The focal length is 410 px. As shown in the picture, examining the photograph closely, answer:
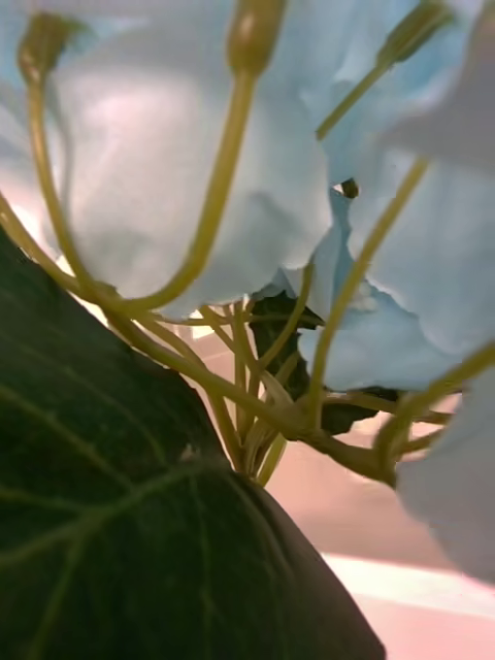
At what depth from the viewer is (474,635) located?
0.234 metres

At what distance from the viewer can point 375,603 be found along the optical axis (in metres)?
0.249

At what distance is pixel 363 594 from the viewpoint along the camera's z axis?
0.250m
